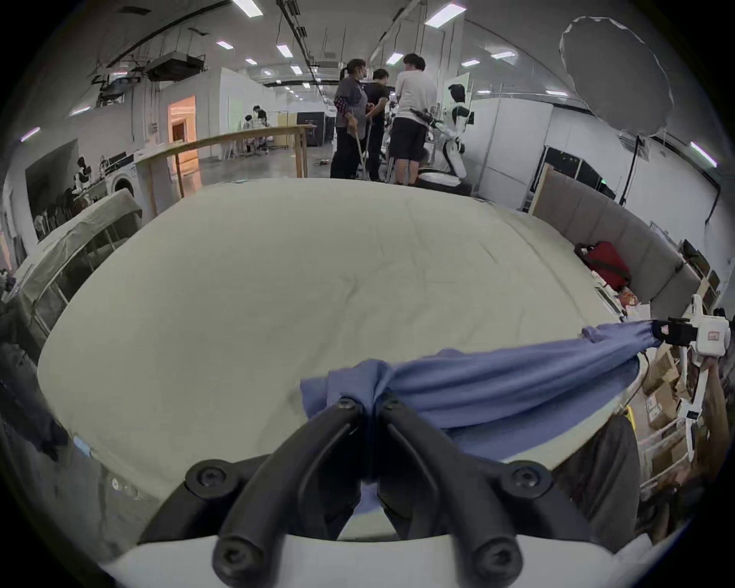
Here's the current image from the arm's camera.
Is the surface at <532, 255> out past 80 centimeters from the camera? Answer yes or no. no
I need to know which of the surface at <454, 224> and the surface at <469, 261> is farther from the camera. the surface at <454, 224>
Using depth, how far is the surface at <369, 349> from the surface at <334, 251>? 23.5 centimeters
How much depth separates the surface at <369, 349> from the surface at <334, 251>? 16.5 centimeters
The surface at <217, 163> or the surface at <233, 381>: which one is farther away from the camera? the surface at <217, 163>
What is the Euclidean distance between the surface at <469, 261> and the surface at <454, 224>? 23.1 centimeters
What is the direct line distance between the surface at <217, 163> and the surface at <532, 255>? 706.6 centimeters
